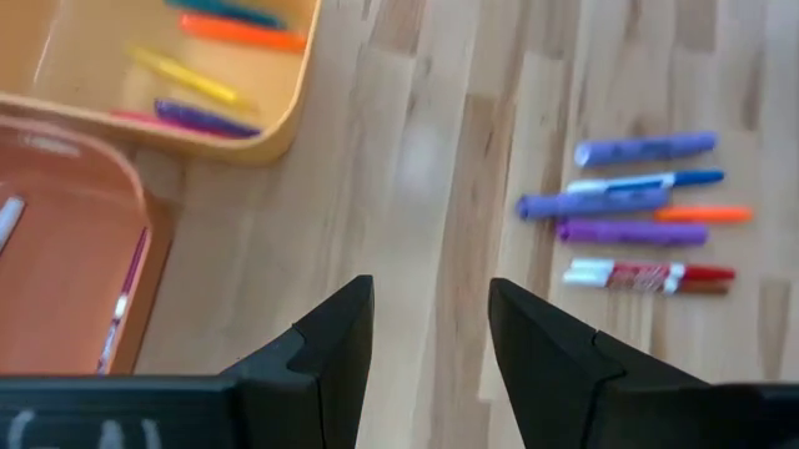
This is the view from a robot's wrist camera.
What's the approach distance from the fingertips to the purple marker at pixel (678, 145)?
The forward offset of the purple marker at pixel (678, 145) from the gripper's fingertips along the tool axis is 23 cm.
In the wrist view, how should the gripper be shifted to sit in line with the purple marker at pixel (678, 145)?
Aligning the claw with the purple marker at pixel (678, 145) in the gripper's frame takes 21 cm right and 1 cm up.
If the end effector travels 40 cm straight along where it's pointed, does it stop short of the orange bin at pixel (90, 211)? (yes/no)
no
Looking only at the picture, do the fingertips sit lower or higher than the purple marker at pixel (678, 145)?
In the picture, the fingertips appear lower than the purple marker at pixel (678, 145).
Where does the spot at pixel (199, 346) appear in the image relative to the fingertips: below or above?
The spot at pixel (199, 346) appears below the fingertips in the image.
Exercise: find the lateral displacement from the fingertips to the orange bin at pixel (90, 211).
Compared with the fingertips, the orange bin at pixel (90, 211) sits off to the side by 22 cm left.
